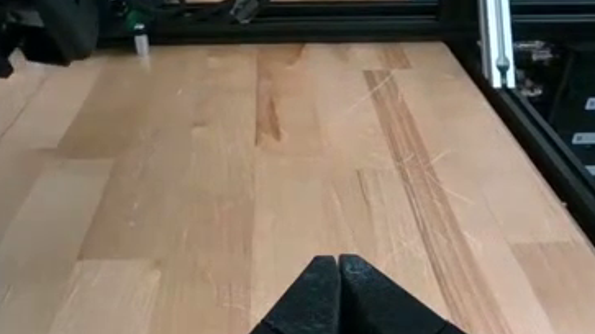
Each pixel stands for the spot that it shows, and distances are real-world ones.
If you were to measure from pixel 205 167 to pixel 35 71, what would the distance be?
23.6 centimetres

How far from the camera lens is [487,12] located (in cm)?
47.4

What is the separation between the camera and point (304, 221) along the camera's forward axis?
312 millimetres

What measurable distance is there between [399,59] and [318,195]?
230 mm

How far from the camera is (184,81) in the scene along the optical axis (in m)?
0.467

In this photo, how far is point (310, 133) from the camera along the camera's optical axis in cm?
39.5

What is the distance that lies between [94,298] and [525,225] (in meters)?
0.244

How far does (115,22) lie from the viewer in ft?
1.701

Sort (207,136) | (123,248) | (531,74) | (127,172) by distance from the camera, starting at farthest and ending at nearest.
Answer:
(531,74)
(207,136)
(127,172)
(123,248)

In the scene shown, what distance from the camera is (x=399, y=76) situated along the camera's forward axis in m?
0.483

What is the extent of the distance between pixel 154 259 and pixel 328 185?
120 millimetres

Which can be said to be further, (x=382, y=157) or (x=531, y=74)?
(x=531, y=74)

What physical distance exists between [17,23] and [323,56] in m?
0.311

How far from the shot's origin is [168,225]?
306 millimetres

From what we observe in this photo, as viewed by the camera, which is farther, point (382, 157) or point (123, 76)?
point (123, 76)

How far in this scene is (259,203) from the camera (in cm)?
32.4

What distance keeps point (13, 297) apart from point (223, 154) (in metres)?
0.163

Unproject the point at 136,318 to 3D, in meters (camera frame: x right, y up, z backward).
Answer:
(-0.077, -0.073, -0.249)

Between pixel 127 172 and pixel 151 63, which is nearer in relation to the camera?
pixel 127 172

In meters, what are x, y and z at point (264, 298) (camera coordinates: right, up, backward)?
(-0.017, -0.066, -0.262)

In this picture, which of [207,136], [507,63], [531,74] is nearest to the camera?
[207,136]

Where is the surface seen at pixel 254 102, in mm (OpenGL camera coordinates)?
(-36, 53, -436)

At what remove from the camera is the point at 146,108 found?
42.3cm
